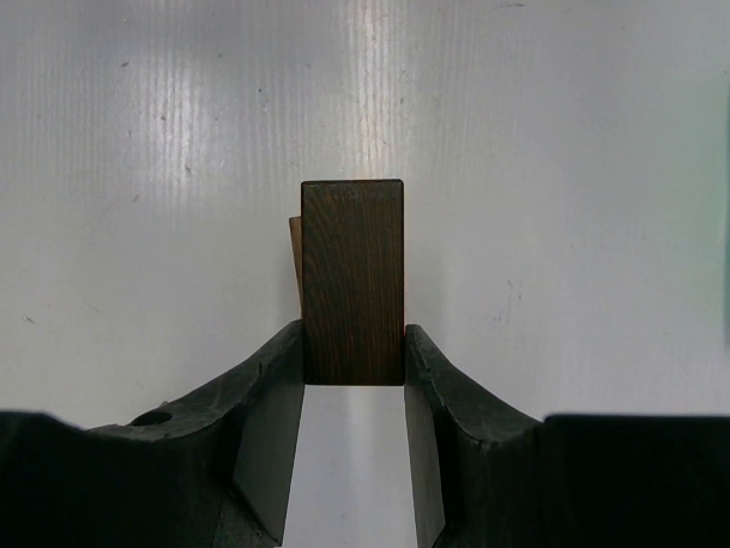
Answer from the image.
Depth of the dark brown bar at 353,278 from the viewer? 13.6 cm
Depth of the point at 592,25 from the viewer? 27.6 cm
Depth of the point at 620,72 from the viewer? 28.0 cm
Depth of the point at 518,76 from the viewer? 27.4 cm
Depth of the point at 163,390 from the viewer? 27.0 cm
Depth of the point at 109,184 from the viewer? 25.8 cm
